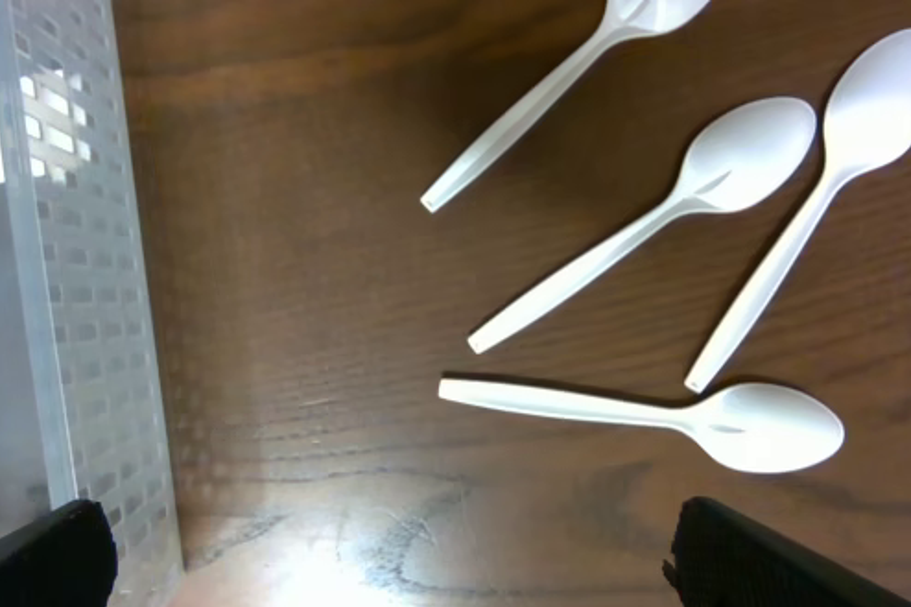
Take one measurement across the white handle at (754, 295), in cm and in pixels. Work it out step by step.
Physical size ≈ 10.2 cm
Endpoints: (691, 388), (836, 178)
Apparent size = √((836 − 691)² + (388 − 178)²) = 255 px
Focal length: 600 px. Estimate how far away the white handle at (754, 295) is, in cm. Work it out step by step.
Depth = focal length × physical size ÷ apparent size = 600 × 10.2 ÷ 255 = 24.0 cm
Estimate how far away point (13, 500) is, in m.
0.278
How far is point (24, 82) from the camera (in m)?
0.181
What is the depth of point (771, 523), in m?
0.251
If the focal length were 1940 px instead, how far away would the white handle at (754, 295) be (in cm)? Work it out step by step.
Depth = focal length × physical size ÷ apparent size = 1940 × 10.2 ÷ 255 = 77.6 cm
